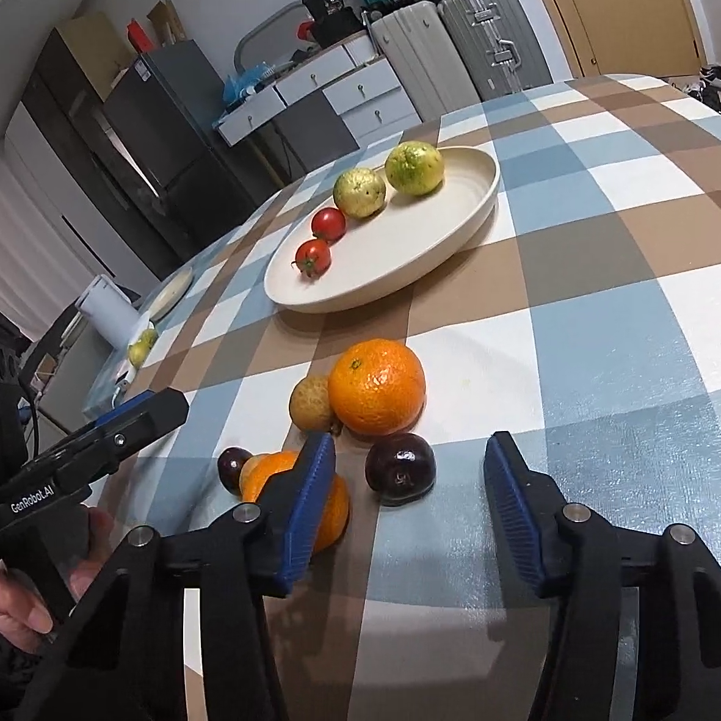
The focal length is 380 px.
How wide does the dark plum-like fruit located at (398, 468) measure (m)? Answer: 0.026
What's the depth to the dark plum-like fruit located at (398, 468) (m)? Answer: 0.127
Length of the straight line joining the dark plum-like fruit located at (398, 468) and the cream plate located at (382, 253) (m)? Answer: 0.180
